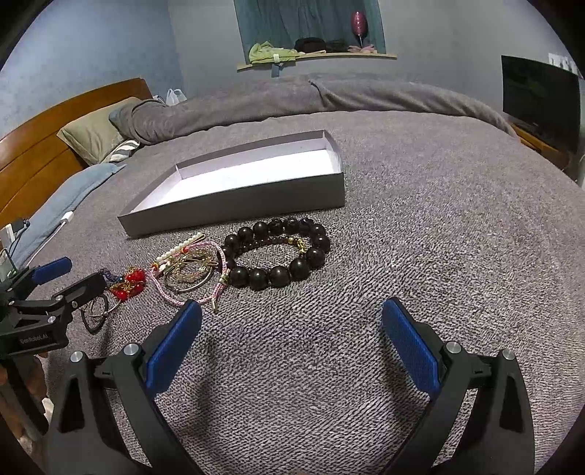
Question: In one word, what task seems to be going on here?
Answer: Tidying

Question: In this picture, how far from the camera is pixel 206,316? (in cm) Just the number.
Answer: 13.6

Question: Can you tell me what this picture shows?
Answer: A shallow open box and some beaded jewellery lie on a grey bedspread, with black and blue gripper parts at the edges and a window behind.

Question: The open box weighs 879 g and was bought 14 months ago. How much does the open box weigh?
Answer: The open box weighs 879 g.

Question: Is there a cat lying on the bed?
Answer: No, there isn't.

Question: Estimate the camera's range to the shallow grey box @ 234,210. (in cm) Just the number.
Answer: 22.1

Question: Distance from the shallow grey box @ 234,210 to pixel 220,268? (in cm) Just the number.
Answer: 7.2

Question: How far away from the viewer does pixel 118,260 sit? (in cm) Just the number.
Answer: 21.5

